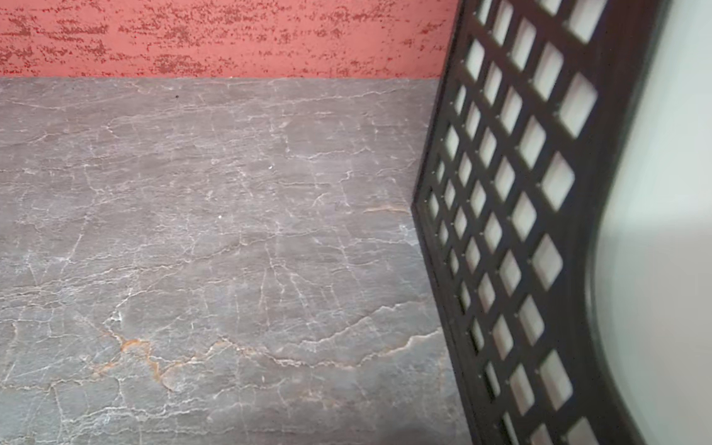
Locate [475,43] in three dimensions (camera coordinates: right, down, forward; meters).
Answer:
(0.052, -0.076, 0.215)

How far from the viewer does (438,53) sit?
43.1 centimetres

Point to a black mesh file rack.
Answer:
[514, 198]

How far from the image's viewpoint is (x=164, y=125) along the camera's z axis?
34.7 cm

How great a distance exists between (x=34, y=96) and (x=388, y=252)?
1.206 feet

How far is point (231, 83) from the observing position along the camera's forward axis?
408 mm

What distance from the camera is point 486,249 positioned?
7.69 inches

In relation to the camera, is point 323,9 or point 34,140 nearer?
point 34,140

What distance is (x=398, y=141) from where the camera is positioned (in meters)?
0.359

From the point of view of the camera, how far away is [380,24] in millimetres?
409

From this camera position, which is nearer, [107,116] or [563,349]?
[563,349]

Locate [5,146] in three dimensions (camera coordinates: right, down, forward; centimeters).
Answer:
(-29.4, -6.1, 30.7)

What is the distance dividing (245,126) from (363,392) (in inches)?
9.32

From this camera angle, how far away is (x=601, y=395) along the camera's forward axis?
129mm

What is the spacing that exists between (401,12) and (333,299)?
273 mm

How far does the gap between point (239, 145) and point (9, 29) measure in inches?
11.24

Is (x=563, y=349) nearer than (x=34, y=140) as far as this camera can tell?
Yes

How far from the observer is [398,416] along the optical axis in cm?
20.0
